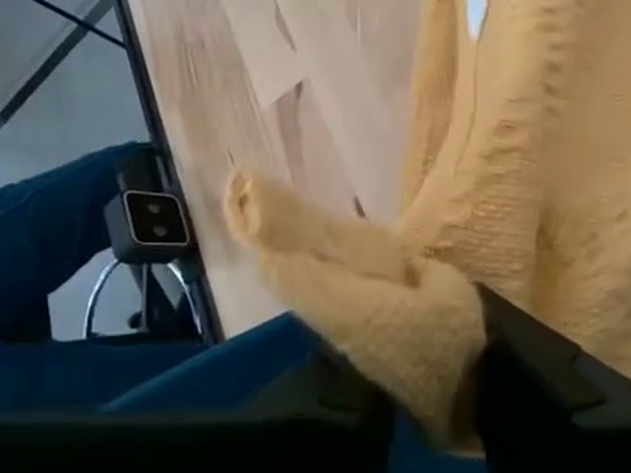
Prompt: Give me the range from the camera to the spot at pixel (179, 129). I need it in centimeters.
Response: 42 centimetres

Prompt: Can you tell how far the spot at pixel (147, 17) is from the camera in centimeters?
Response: 46 centimetres

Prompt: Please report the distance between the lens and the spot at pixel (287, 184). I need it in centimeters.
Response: 35 centimetres

